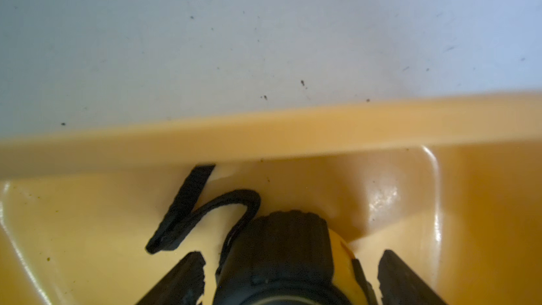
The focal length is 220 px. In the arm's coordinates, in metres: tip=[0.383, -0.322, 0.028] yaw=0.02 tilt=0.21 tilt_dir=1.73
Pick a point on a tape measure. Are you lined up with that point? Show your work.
Tape measure: pixel (287, 276)
Spot straight below the gripper: (291, 261)
Error right in the picture ≈ -0.001 m
Error up in the picture ≈ 0.015 m, ignoring height (the point only appears below the landing spot because of the viewpoint)
Picture right, in the arm's axes = (cos(yaw), sin(yaw)) = (cos(0.02), sin(0.02)) = (1.000, 0.020)
Picture up, in the arm's axes = (-sin(yaw), cos(yaw)) = (-0.020, 1.000)
Move = error right · picture right + error up · picture up = -0.001 · (1.000, 0.020) + 0.015 · (-0.020, 1.000) = (-0.001, 0.015) m
Goal = tip + move = (0.383, -0.322) + (-0.001, 0.015) = (0.382, -0.307) m
Length of the move = √((-0.001)² + 0.015²) = 0.015 m
Lined up (within 0.02 m)? 0.015 < 0.02, so yes
